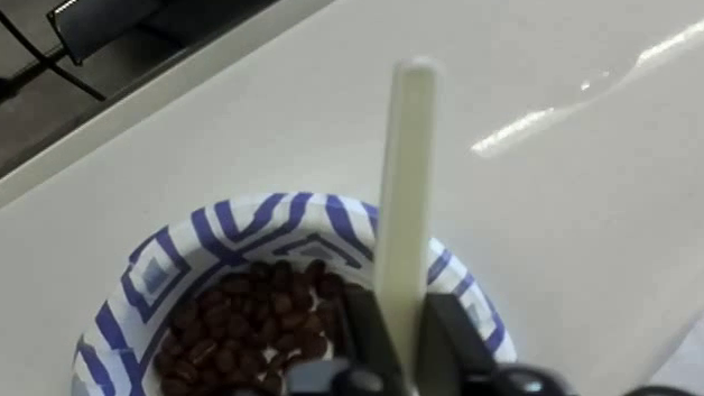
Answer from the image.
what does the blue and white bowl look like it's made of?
paper, it seems
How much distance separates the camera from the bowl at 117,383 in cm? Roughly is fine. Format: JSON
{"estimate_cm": 27}
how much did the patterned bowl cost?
i can't tell the bowl's price from a photo.
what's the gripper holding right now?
a slim cream-colored utensil
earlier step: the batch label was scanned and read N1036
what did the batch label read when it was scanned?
N1036
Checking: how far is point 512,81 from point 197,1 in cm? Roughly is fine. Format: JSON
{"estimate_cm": 88}
